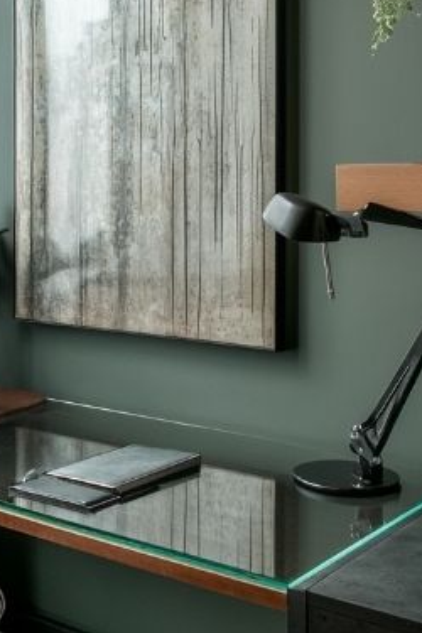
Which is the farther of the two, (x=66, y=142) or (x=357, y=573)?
(x=66, y=142)

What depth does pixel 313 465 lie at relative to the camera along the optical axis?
2162 millimetres

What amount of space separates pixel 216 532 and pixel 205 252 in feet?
2.97

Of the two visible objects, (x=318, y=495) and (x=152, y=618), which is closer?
(x=318, y=495)

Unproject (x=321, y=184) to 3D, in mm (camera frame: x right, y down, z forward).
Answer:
(249, -300, 2414)

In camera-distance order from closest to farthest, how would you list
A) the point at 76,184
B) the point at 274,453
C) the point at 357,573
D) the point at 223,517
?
the point at 357,573
the point at 223,517
the point at 274,453
the point at 76,184

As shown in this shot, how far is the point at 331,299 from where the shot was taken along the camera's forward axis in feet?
7.90

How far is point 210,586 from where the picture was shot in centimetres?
170

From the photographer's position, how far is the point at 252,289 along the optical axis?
2.49 m

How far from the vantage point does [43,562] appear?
9.85 ft

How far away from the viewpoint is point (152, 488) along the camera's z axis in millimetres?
2059

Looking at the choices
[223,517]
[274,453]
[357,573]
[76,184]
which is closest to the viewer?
[357,573]

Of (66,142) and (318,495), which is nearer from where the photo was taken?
(318,495)

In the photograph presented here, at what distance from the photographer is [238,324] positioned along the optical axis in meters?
2.52

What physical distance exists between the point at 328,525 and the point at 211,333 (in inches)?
31.4

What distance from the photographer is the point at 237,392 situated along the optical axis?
102 inches

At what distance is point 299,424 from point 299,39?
0.88 meters

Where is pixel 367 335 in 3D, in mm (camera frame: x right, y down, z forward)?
(341, 37, 2402)

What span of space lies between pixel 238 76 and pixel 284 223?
2.28ft

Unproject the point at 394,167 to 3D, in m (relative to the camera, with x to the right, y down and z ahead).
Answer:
(0.34, -0.28, 2.02)

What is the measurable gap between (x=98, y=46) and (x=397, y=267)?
97cm

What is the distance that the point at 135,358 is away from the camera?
276cm

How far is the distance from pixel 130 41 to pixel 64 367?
0.90 metres
